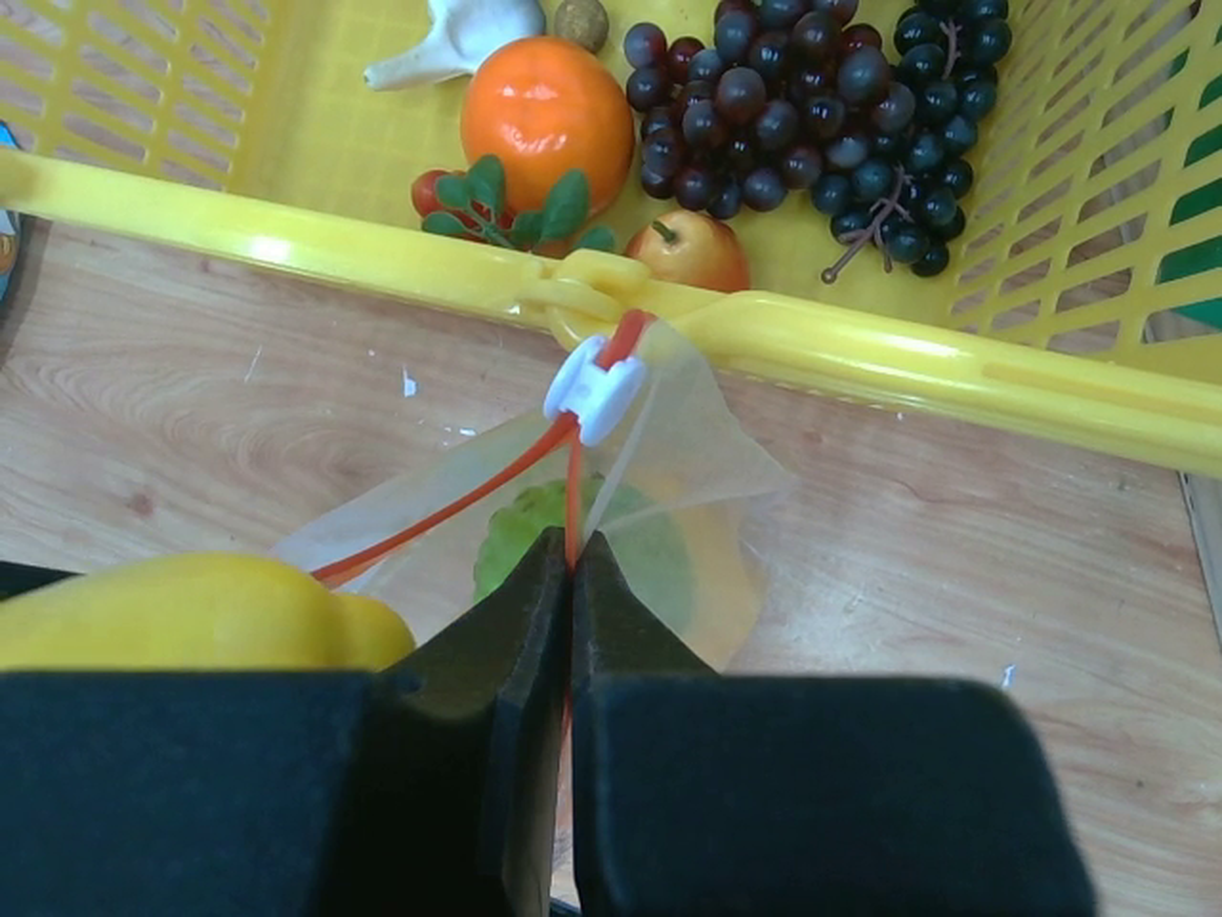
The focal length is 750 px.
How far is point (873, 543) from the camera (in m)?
0.359
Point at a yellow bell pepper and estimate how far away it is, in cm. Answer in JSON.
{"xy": [184, 610], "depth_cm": 9.5}
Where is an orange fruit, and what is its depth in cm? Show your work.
Pixel: (545, 109)
Edge pixels: (461, 124), (632, 124)
Size in pixels = 632 − 461 = 171 px
Real size ≈ 8.0 cm
Distance = focal length × real size ÷ size in pixels = 750 × 8.0 ÷ 171 = 35.1 cm
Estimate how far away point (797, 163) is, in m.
0.317
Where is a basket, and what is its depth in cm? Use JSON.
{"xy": [205, 125], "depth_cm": 38.1}
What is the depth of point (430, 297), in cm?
15.3
